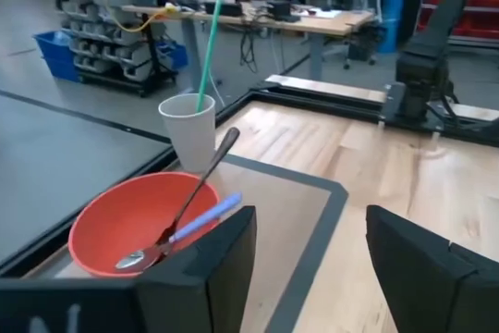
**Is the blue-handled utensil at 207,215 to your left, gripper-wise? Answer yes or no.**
yes

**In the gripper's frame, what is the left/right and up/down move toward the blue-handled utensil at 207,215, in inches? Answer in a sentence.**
To line the gripper up with the blue-handled utensil at 207,215 in its own frame, it should move 3.6 inches left and 3.8 inches down.

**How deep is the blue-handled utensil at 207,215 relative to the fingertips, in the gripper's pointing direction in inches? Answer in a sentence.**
Along where the gripper points, the separation between its tips and the blue-handled utensil at 207,215 is 7.0 inches.

